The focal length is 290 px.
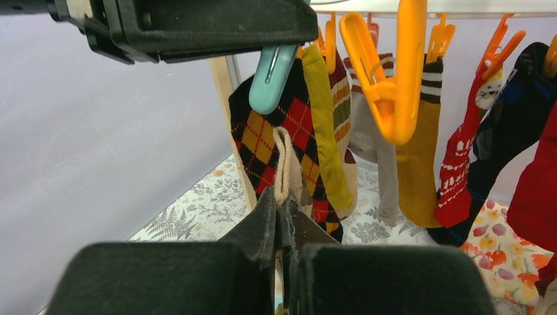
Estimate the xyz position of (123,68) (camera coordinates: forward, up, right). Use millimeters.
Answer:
(578, 189, -323)

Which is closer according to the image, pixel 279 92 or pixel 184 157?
pixel 279 92

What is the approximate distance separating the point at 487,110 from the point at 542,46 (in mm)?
84

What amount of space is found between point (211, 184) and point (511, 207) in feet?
2.047

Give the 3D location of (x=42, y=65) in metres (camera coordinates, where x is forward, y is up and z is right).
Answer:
(0.475, 0.162, -0.404)

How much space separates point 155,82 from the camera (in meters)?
0.642

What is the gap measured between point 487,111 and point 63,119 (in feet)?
2.236

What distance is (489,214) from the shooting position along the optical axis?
1.788ft

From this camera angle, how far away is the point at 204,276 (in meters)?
0.032

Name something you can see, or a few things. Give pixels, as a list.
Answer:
- argyle sock (284, 157)

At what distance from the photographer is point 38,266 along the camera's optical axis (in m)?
0.551

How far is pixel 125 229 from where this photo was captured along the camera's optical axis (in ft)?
2.184

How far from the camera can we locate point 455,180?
42.3 cm

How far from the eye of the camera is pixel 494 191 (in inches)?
23.29

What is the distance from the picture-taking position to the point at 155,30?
0.350ft

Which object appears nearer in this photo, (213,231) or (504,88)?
(504,88)

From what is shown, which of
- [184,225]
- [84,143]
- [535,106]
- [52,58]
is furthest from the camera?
[184,225]
